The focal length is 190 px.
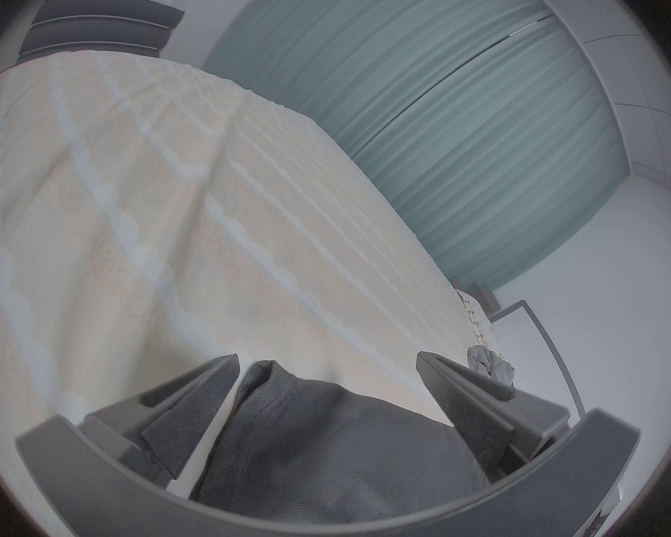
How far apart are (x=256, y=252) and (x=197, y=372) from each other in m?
0.10

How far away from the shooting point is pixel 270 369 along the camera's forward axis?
108 millimetres

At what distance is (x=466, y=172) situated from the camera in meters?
1.07

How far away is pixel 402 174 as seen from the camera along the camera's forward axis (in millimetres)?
1183

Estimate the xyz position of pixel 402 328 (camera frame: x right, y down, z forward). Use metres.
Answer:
(0.098, 0.088, 0.273)

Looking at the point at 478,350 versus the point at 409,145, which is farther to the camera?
the point at 409,145

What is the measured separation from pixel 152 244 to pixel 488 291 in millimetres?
2059

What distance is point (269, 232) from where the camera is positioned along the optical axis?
0.17 meters

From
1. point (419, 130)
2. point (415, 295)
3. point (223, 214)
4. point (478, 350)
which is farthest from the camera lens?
point (419, 130)

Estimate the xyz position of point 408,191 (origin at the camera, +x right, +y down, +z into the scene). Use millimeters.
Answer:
(502, -528, 1238)

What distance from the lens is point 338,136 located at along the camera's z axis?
112.6 cm

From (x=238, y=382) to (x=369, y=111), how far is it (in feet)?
4.62

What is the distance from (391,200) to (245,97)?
1.14 meters

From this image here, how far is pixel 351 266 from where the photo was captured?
256 millimetres

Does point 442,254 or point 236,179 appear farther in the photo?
point 442,254

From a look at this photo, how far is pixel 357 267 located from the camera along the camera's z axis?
0.27 meters

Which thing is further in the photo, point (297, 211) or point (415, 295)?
point (415, 295)

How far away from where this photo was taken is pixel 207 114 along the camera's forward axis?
0.641 ft

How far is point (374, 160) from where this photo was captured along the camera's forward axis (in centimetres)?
117.2

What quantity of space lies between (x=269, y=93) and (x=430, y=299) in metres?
1.61

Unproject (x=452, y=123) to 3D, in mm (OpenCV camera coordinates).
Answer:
(739, -892, 918)

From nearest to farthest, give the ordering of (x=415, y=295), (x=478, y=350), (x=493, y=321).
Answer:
(x=415, y=295)
(x=478, y=350)
(x=493, y=321)

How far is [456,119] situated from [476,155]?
270 millimetres
